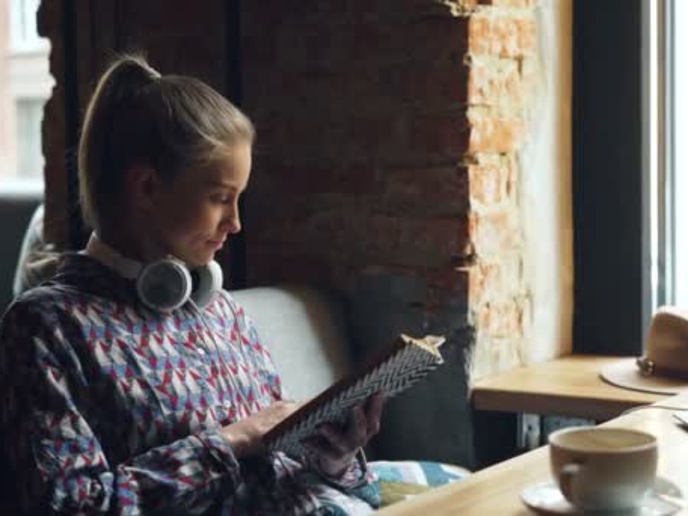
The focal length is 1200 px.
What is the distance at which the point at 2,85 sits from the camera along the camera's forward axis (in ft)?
16.5

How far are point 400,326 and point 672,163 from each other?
2.23 feet

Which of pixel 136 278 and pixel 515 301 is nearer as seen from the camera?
pixel 136 278

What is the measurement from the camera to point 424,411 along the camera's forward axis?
7.36 ft

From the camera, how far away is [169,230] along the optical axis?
163 cm

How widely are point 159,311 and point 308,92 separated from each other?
2.69ft

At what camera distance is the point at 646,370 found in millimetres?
2138

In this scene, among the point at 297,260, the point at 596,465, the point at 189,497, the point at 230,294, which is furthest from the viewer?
the point at 297,260

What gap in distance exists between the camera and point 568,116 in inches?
98.1

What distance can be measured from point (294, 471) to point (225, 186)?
409 millimetres

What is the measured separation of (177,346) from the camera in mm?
1631

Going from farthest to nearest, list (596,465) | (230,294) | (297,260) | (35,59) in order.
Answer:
(35,59)
(297,260)
(230,294)
(596,465)

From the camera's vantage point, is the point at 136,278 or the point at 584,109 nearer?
the point at 136,278

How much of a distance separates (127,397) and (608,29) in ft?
4.54

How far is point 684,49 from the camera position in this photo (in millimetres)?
2446

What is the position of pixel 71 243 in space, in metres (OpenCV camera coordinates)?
(-0.56, -0.03, 2.51)

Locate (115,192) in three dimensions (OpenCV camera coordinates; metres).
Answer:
(-0.31, -0.09, 1.66)

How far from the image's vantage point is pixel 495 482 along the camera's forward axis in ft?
3.77

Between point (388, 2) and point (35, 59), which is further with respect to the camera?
point (35, 59)

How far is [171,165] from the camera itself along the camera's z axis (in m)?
1.63

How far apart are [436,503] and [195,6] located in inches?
62.1

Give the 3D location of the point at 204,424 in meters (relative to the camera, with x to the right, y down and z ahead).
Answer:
(-0.18, 0.22, 1.59)

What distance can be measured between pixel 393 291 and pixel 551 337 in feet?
1.32
